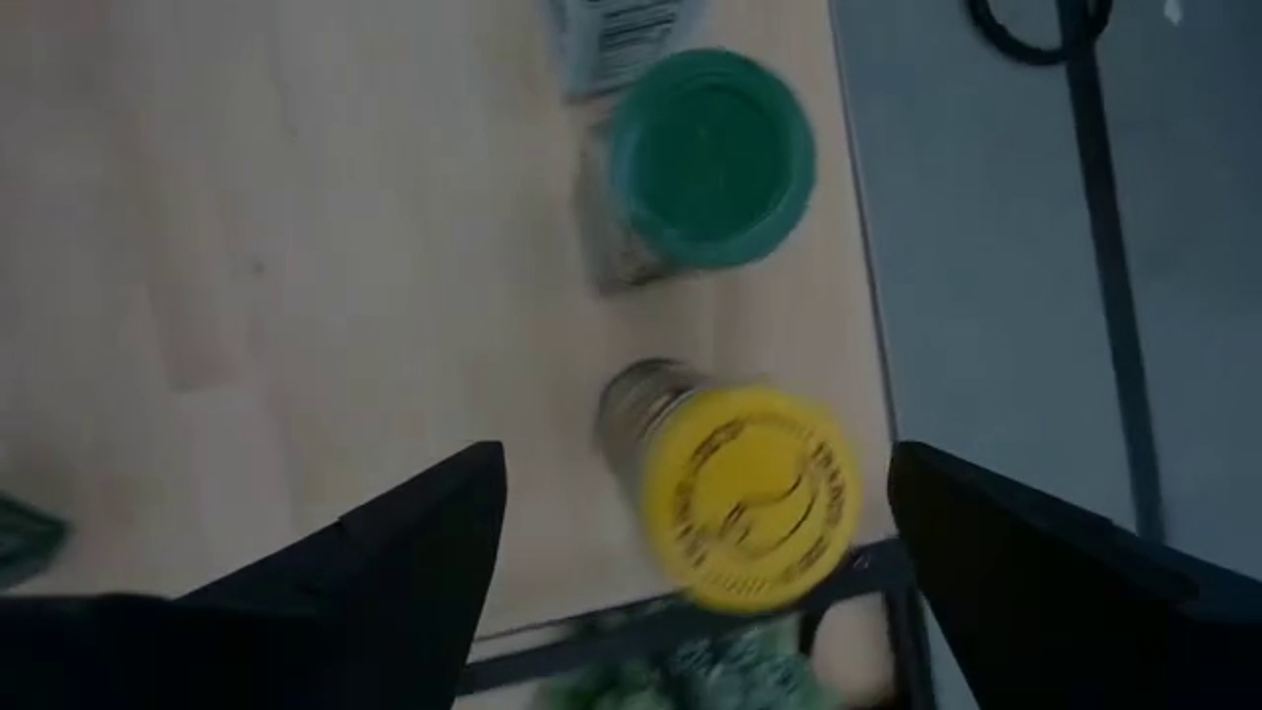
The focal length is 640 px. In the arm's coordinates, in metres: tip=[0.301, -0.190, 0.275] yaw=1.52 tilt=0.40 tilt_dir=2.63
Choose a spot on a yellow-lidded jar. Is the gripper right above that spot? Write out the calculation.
Yellow-lidded jar: at (750, 492)
Where the gripper would land: (662, 444)
Gap right in the picture ~ 0.019 m
Gap up in the picture ~ -0.010 m
Picture right, in the arm's axes = (cos(yaw), sin(yaw)) = (cos(1.52), sin(1.52)) = (0.051, 0.999)
Picture up, in the arm's axes = (-sin(yaw), cos(yaw)) = (-0.999, 0.051)
Move = gap right * picture right + gap up * picture up = 0.019 * (0.051, 0.999) + (-0.010) * (-0.999, 0.051) = (0.011, 0.018) m
Goal = tip + move = (0.301, -0.190) + (0.011, 0.018) = (0.312, -0.172) m
Distance to move = sqrt(0.011**2 + 0.018**2) = 0.021 m
Lined up (within 0.02 m)? 0.021 >= 0.02, so no
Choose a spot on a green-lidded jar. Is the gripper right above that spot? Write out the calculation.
Green-lidded jar: at (704, 160)
Where the gripper would land: (662, 444)
Gap right in the picture ~ 0.007 m
Gap up in the picture ~ 0.059 m
Picture right, in the arm's axes = (cos(yaw), sin(yaw)) = (cos(1.52), sin(1.52)) = (0.051, 0.999)
Picture up, in the arm's axes = (-sin(yaw), cos(yaw)) = (-0.999, 0.051)
Move = gap right * picture right + gap up * picture up = 0.007 * (0.051, 0.999) + 0.059 * (-0.999, 0.051) = (-0.059, 0.010) m
Goal = tip + move = (0.301, -0.190) + (-0.059, 0.010) = (0.242, -0.180) m
Distance to move = sqrt((-0.059)**2 + 0.010**2) = 0.060 m
Lined up (within 0.02 m)? 0.060 >= 0.02, so no
